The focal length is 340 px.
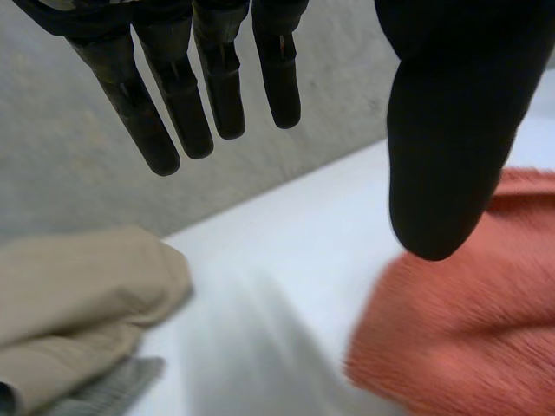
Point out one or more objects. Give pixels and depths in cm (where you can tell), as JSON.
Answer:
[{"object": "orange towel", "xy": [467, 321]}, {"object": "beige garment", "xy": [70, 312], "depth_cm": 26.7}]

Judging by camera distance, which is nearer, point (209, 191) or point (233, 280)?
point (233, 280)

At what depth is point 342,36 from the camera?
61.5 centimetres

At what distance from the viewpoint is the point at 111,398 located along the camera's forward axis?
0.232 meters

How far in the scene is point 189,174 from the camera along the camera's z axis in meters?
0.584

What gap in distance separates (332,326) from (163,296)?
16.4 centimetres

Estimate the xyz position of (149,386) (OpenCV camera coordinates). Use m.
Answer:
(-0.097, 0.132, 0.254)

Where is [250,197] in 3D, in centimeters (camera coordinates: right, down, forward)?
(-5.2, -2.5, 62.9)

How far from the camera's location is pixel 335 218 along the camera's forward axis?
16.39 inches

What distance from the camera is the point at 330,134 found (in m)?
0.653

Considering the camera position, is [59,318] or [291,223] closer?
[59,318]

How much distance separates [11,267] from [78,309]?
0.334ft

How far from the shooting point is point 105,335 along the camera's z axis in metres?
0.285

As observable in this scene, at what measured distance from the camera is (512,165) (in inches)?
15.06

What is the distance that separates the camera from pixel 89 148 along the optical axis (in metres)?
0.526

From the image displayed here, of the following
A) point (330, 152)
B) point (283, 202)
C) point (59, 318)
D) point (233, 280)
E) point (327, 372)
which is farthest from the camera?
point (330, 152)

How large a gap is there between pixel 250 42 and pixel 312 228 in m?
0.351

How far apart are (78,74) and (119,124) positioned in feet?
0.285
